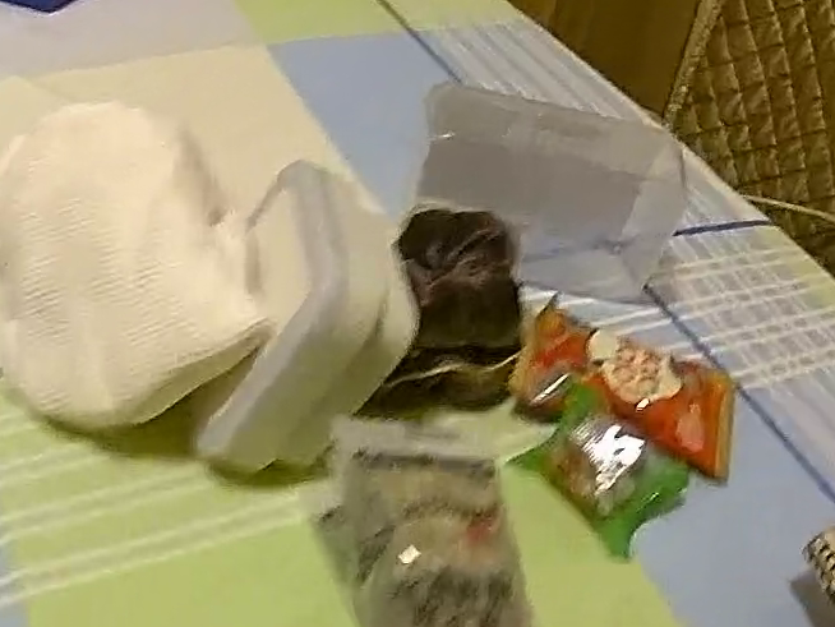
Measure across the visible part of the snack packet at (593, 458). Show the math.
True span ≈ 3.6 cm
Endpoints: (557, 425), (654, 515)
Span in pixels = √((654 − 557)² + (515 − 425)²) = 132 px
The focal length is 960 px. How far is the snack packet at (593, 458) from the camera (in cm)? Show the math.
Distance = focal length × true span / span in pixels = 960 × 3.6 / 132 = 26.2 cm
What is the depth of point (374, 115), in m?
0.378
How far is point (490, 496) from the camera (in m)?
0.222
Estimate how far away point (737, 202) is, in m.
0.368
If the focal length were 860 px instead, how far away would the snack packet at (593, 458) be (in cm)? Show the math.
Distance = focal length × true span / span in pixels = 860 × 3.6 / 132 = 23.5 cm
